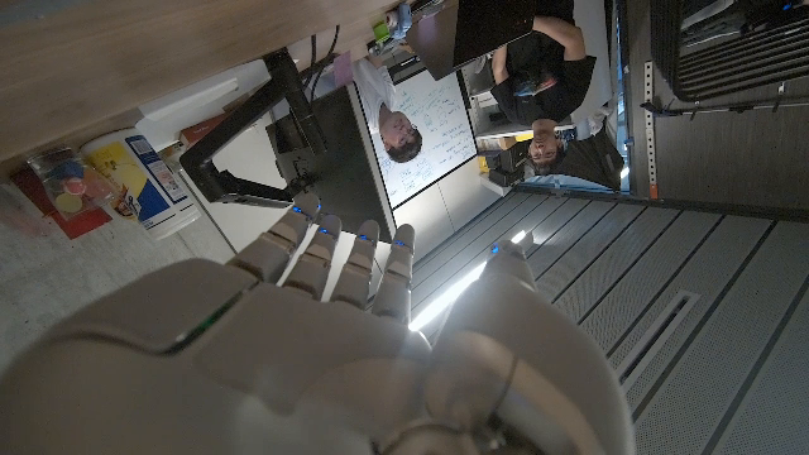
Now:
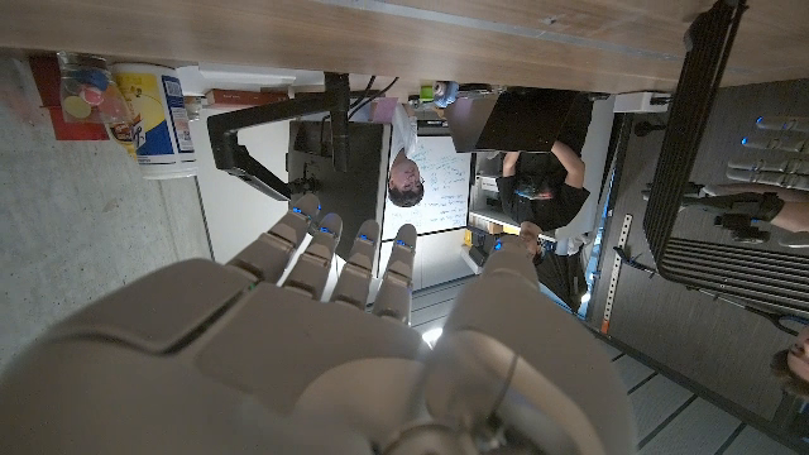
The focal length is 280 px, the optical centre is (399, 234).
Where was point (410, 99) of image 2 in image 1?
[369, 47]
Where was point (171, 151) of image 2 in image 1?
[166, 205]
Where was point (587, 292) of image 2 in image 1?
[624, 165]
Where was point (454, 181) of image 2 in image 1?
[449, 113]
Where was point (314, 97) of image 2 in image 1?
[265, 90]
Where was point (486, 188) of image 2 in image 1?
[484, 106]
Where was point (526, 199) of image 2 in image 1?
[529, 96]
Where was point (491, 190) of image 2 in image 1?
[490, 105]
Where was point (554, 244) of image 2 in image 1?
[573, 131]
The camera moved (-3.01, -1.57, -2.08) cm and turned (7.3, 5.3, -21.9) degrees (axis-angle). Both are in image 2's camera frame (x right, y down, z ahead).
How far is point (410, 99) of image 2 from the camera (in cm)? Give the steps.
In image 1: (369, 47)
Lens distortion: small, but non-square pixels can throw off triangulation
Depth ~ 108.8 cm
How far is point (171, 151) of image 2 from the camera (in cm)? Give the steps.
In image 1: (166, 205)
Lens distortion: small
With the camera's turn undone = (166, 205) rotated by (-7.3, -5.3, 21.9) degrees = (149, 145)
Shift in x = 149 - 171 = -22 px
Pixels from centre = 149 - 399 = -250 px
Depth = (focal length * move right - pixels from centre * move ahead) / shift = (280 * (-3.01) - (-250) * (-2.08)) / (-22) = (-842.8 - 520) / (-22) = -1362.8 / (-22) = 61.9 cm
